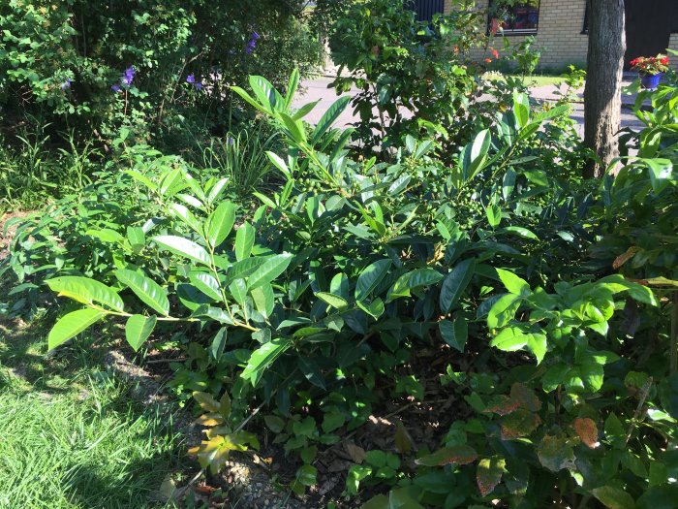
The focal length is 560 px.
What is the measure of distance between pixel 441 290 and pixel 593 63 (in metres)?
2.44

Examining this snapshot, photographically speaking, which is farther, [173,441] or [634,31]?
[634,31]

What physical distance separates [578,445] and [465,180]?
0.97 metres

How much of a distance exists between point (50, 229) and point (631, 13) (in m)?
18.2

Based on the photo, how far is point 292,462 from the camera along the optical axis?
2188 millimetres

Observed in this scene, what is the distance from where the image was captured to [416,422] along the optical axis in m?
2.29

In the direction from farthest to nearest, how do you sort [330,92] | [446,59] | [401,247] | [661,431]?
[330,92]
[446,59]
[401,247]
[661,431]

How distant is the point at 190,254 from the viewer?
1700mm

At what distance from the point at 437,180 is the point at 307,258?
0.79 meters

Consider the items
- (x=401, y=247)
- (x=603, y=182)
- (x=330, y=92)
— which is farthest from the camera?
(x=330, y=92)

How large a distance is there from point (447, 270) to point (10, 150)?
517 cm

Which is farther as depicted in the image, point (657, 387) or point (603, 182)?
point (603, 182)

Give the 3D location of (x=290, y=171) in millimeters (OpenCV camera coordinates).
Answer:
(-206, -350, 2361)

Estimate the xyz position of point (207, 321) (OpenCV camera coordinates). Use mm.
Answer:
(-452, 230, 1935)

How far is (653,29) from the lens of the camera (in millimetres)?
16219

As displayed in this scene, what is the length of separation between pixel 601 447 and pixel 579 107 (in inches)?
518

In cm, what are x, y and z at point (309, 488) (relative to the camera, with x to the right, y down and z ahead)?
(-11, 86, 207)

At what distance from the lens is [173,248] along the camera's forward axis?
5.52 feet

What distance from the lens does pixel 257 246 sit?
2131 mm

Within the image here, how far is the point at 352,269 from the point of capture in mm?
2119

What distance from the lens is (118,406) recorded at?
2.52 m

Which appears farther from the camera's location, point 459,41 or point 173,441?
point 459,41

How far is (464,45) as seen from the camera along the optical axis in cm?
402
